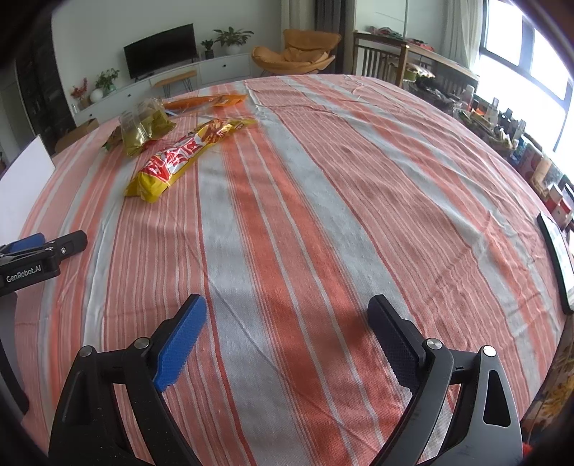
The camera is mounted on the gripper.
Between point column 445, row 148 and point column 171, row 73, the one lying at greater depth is point column 171, row 73.
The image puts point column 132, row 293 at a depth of twelve centimetres.
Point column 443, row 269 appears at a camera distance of twelve centimetres.
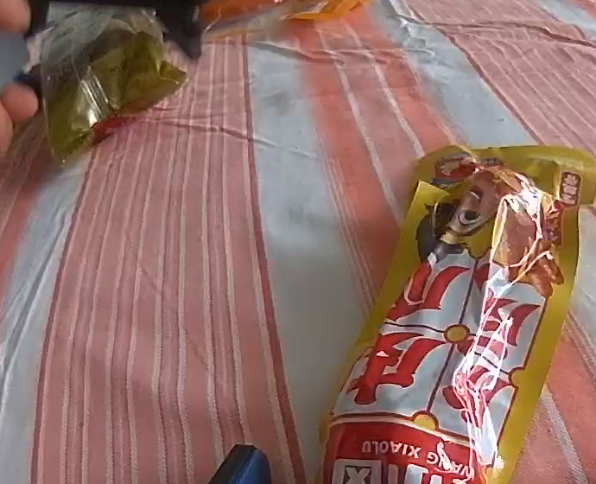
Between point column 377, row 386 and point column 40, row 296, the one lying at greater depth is point column 40, row 296.
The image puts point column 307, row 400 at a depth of thirteen centimetres.
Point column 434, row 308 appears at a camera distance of twelve centimetres.
